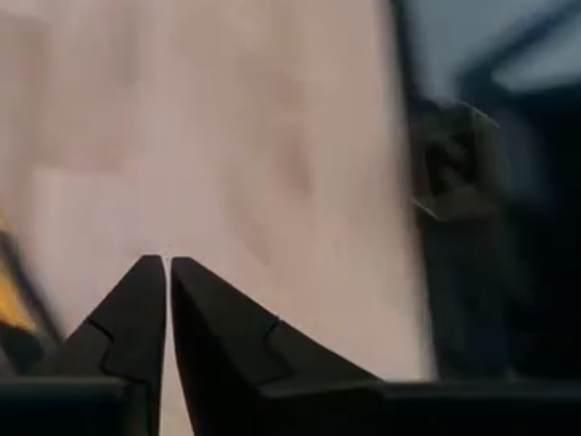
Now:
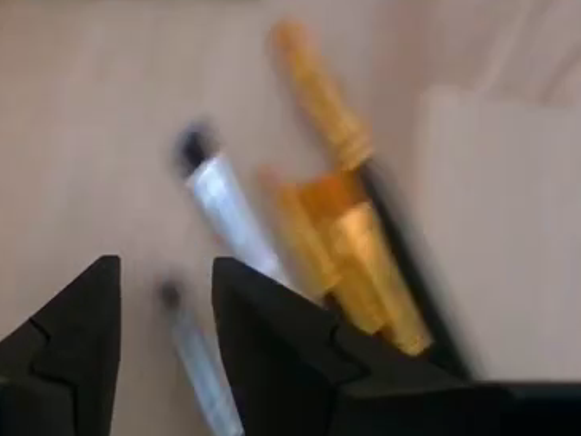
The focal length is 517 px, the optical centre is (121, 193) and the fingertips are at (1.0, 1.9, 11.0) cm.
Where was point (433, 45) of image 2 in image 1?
[48, 144]
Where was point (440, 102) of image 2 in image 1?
[52, 181]
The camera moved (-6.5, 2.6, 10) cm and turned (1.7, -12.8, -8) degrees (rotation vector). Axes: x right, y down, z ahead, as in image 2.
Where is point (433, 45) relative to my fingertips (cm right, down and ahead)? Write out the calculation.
Same point in image 1: (48, 144)
Lens distortion: small
Without the rotation = (48, 144) rotated by (-1.7, 12.8, 8) degrees = (170, 158)
Disparity in x = 170 − 433 = -263 px
Pixels from centre = 170 − 121 = 49 px
Depth = (focal length × move right − pixels from centre × move ahead) / disparity = (517 × (-6.5) − 49 × 10) / (-263) = (-3360.5 − 490) / (-263) = -3850.5 / (-263) = 14.6 cm
Right of the camera = (x − centre x) × depth / focal length = (433 − 121) × 14.6 / 517 = 8.8 cm
Down from the camera = (y − centre y) × depth / focal length = (45 − 193) × 14.6 / 517 = -4.2 cm
Offset = (right, down, depth) − fingertips = (8.8, -4.2, 14.6) − (1.0, 1.9, 11.0) = (7.8, -6.1, 3.6) cm
Is that point where the fingertips would close? no
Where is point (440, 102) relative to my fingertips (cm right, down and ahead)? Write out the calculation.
Same point in image 1: (52, 181)
Lens distortion: small
Without the rotation = (52, 181) rotated by (-1.7, 12.8, 8) degrees = (169, 195)
Disparity in x = 169 − 440 = -271 px
Pixels from centre = 169 − 121 = 48 px
Depth = (focal length × move right − pixels from centre × move ahead) / disparity = (517 × (-6.5) − 48 × 10) / (-271) = (-3360.5 − 480) / (-271) = -3840.5 / (-271) = 14.2 cm
Right of the camera = (x − centre x) × depth / focal length = (440 − 121) × 14.2 / 517 = 8.8 cm
Down from the camera = (y − centre y) × depth / focal length = (102 − 193) × 14.2 / 517 = -2.5 cm
Offset = (right, down, depth) − fingertips = (8.8, -2.5, 14.2) − (1.0, 1.9, 11.0) = (7.8, -4.4, 3.2) cm
Is that point where the fingertips would close? no
